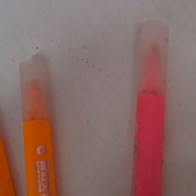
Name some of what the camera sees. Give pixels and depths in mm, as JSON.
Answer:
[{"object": "pale translucent tube cap", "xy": [152, 56], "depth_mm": 116}, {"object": "neon orange pen", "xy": [41, 181], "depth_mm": 123}, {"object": "slim neon pink marker pen", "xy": [147, 193], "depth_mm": 96}]

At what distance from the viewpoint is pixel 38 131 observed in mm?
131

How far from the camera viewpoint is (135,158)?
4.12 inches

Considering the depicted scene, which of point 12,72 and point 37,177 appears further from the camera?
point 12,72

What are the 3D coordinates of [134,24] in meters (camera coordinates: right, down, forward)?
(0.023, -0.040, 0.126)

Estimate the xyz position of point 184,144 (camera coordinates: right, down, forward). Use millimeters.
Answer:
(45, 22, 100)

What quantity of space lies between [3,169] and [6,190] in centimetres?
1.2

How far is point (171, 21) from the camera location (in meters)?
0.116

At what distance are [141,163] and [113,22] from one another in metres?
0.082

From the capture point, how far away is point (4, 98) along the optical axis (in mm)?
161

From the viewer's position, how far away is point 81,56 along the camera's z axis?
139 millimetres

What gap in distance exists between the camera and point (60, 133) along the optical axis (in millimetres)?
136

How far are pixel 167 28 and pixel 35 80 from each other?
0.294 ft

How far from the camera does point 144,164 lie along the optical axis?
3.92 inches

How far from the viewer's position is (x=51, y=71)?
0.147 meters

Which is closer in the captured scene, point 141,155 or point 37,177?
point 141,155

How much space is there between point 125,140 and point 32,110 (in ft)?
0.200

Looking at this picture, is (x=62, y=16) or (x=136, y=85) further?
(x=62, y=16)
